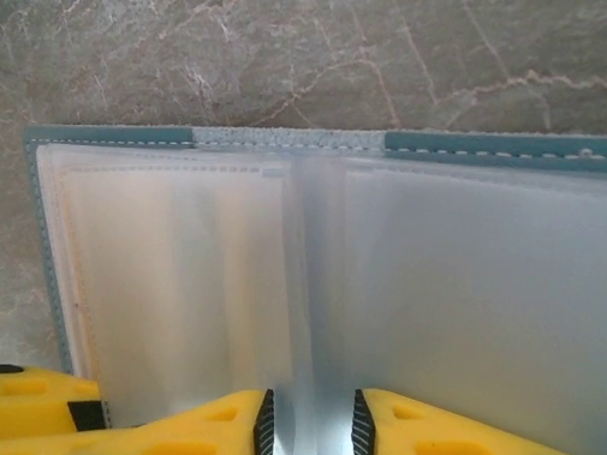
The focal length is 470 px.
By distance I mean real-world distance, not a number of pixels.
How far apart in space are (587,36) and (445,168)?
1.02 inches

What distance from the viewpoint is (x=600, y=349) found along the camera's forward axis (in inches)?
2.57

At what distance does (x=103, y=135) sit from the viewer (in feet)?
0.38

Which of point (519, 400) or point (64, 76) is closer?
point (519, 400)

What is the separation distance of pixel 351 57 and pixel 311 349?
2.14 inches

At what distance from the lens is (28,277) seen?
151 mm

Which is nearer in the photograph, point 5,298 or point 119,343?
point 119,343

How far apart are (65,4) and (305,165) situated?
0.08 metres

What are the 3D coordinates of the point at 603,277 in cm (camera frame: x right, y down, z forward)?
(4.2, 0.7, 6.4)

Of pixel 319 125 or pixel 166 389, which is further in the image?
pixel 166 389

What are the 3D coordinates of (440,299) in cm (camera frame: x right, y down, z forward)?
(2.2, 1.2, 7.6)

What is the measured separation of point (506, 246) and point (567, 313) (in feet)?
0.04

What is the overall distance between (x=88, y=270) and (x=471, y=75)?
0.10m

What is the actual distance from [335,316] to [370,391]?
0.050ft

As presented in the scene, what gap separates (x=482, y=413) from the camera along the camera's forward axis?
0.252 feet

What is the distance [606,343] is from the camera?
0.213ft

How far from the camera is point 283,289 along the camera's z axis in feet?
0.30

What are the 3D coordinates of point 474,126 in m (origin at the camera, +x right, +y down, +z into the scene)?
(0.027, -0.016, 0.074)

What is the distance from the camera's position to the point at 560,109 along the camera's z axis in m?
0.07

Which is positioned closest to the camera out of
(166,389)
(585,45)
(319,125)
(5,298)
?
(585,45)

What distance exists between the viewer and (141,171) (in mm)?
101

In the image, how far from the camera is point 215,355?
0.333ft

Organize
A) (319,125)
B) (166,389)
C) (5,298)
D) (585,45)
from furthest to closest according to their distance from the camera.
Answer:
1. (5,298)
2. (166,389)
3. (319,125)
4. (585,45)
